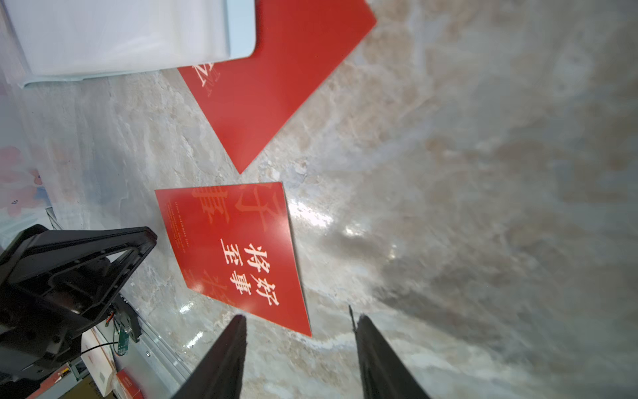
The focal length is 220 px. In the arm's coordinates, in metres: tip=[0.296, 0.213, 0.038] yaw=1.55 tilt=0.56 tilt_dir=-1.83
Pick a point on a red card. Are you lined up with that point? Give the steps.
Red card: pixel (227, 223)
Spot straight below the gripper: (336, 283)
Gap right in the picture ≈ -0.081 m
Gap up in the picture ≈ 0.014 m
Picture right, in the arm's axes = (cos(yaw), sin(yaw)) = (cos(1.55), sin(1.55)) = (0.021, 1.000)
Picture up, in the arm's axes = (-sin(yaw), cos(yaw)) = (-1.000, 0.021)
Move = gap right × picture right + gap up × picture up = -0.081 × (0.021, 1.000) + 0.014 × (-1.000, 0.021) = (-0.016, -0.081) m
New position = tip + move = (0.296, 0.213) + (-0.016, -0.081) = (0.280, 0.132) m
Distance to move = √((-0.016)² + (-0.081)²) = 0.083 m
Lined up (within 0.02 m)? 0.083 ≥ 0.02, so no
